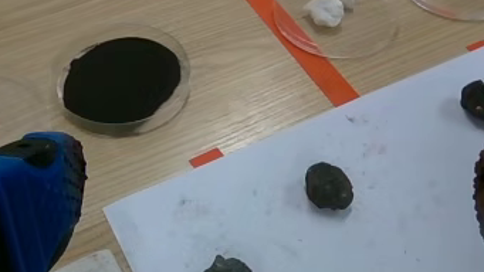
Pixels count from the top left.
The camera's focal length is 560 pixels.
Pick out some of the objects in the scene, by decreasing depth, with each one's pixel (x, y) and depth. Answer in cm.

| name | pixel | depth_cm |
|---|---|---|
| black powder | [127, 80] | 36.2 |
| clear petri dish | [119, 80] | 36.2 |
| dark rock | [327, 186] | 30.6 |

